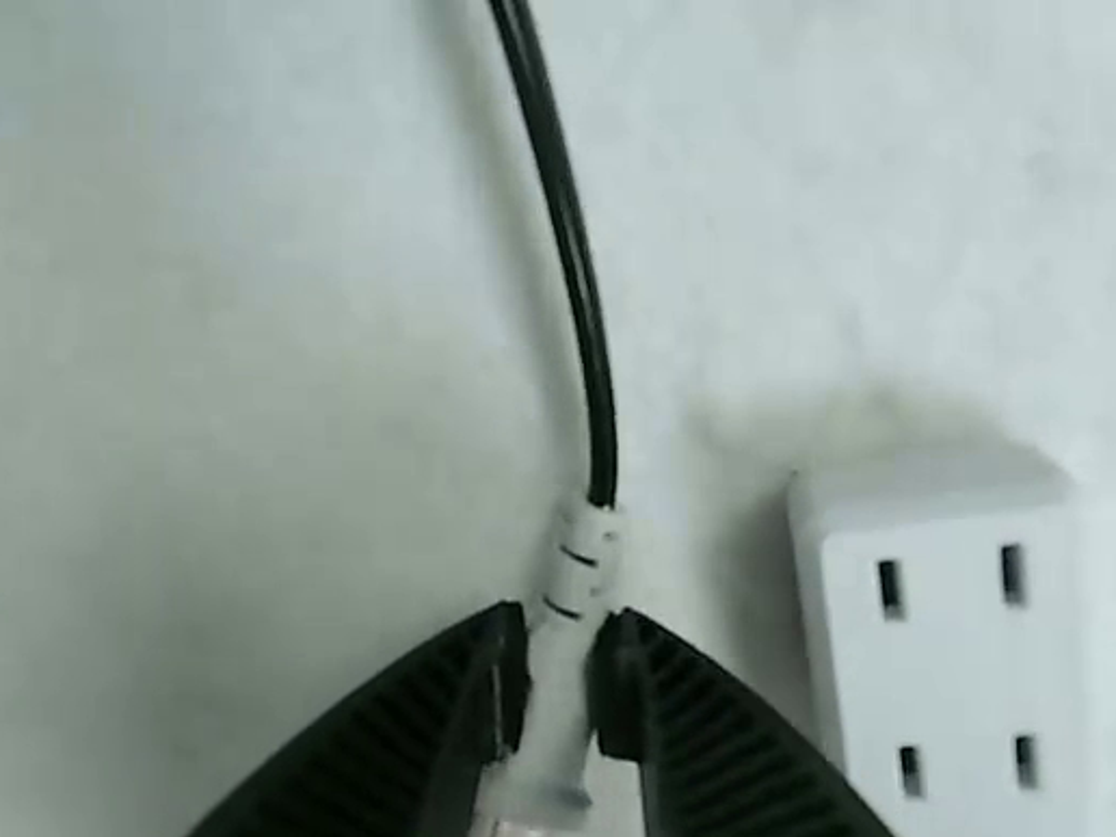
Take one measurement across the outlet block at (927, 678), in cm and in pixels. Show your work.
Real size ≈ 2.7 cm
Opposite edges: (813, 692), (1079, 660)
Size in pixels = sqrt((1079 - 813)^2 + (692 - 660)^2) = 268 px
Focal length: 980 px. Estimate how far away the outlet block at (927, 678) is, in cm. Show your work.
Distance = focal length * real size / size in pixels = 980 * 2.7 / 268 = 9.9 cm
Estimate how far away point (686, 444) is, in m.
0.122
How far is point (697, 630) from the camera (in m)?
0.129
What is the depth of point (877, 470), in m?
0.112
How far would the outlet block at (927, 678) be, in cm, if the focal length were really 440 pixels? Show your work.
Distance = focal length * real size / size in pixels = 440 * 2.7 / 268 = 4.4 cm
